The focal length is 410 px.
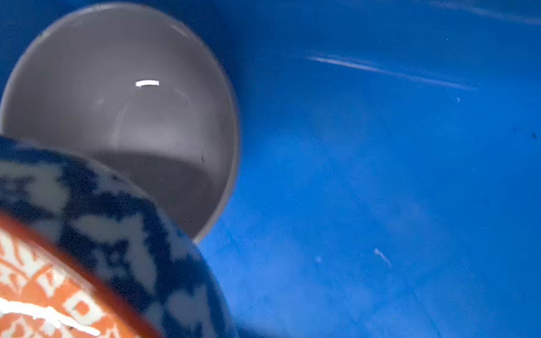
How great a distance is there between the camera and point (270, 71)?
0.235 metres

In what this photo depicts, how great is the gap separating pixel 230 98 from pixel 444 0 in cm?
8.6

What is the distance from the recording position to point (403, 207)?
0.235 meters

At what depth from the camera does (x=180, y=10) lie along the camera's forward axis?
0.189 metres

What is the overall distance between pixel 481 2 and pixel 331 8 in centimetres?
5.1

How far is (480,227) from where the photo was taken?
233mm

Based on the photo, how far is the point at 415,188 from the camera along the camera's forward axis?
0.234 meters

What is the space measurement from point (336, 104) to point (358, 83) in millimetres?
16

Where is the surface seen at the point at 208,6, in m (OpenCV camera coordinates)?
(-0.029, -0.069, 0.179)

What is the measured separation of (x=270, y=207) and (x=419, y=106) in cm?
9.8

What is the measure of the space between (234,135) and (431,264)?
13.4cm

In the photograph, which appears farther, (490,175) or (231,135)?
(490,175)

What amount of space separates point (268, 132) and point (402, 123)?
74 mm

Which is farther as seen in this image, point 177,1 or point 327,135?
point 327,135

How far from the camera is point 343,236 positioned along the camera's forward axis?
23.8 centimetres

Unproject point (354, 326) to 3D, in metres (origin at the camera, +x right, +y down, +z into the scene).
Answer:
(0.046, 0.082, 0.241)

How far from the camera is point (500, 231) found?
0.233 meters

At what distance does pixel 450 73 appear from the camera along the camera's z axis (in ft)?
0.725

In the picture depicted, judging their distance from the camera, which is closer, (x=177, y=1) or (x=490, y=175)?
(x=177, y=1)

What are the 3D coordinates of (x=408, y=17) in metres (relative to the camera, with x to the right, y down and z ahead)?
(0.050, -0.053, 0.154)

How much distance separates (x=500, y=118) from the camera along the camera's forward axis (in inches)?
9.02
